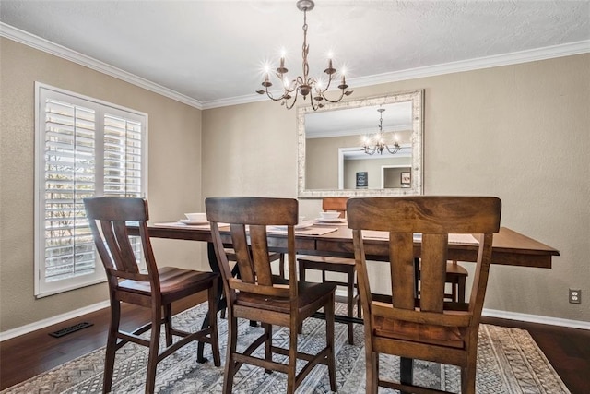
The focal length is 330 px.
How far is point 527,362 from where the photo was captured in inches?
82.4

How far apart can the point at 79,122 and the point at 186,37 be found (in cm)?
126

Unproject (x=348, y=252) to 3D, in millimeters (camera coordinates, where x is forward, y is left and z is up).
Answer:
(1596, -258, -270)

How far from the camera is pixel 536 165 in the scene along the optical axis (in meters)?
2.84

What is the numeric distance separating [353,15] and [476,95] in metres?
1.52

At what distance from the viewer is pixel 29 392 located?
1750mm

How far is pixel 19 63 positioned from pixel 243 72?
5.94 ft

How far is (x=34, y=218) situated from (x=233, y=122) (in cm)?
232

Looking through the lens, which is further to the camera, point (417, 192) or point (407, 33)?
point (417, 192)

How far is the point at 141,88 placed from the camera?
3551mm

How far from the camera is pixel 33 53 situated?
2623 millimetres

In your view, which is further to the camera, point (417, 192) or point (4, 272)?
point (417, 192)

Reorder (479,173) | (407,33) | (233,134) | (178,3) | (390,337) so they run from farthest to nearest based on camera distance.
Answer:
(233,134) > (479,173) > (407,33) > (178,3) > (390,337)

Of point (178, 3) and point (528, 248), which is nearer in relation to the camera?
point (528, 248)

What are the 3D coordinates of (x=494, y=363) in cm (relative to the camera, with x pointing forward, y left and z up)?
(208, -127, -106)

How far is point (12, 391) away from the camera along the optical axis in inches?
69.0

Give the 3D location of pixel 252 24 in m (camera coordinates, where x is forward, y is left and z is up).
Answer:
(2.40, 0.31, 1.26)

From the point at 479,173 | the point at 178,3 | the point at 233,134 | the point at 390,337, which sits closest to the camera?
the point at 390,337

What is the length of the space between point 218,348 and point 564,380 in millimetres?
2039

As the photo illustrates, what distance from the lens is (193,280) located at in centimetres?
189

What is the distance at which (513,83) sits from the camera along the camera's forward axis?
115 inches

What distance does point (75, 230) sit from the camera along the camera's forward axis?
2852 millimetres

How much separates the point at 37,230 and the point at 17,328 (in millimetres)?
748
